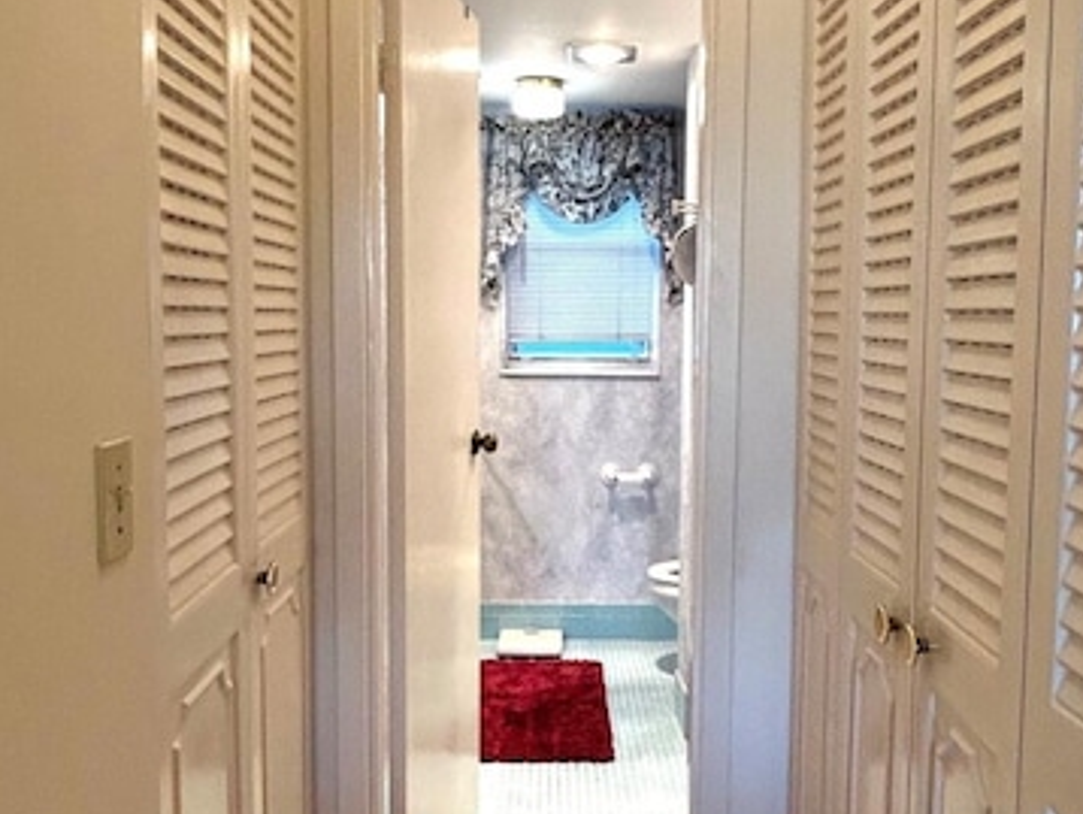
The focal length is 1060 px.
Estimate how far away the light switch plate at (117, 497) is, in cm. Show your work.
Edge pixels: (113, 441), (116, 567)
Actual size ≈ 12.1 cm
Size in the image = √((116 − 113)² + (567 − 441)²) = 126 px
Distance from the camera = focal length × actual size ÷ size in the image = 1060 × 12.1 ÷ 126 = 101.8 cm
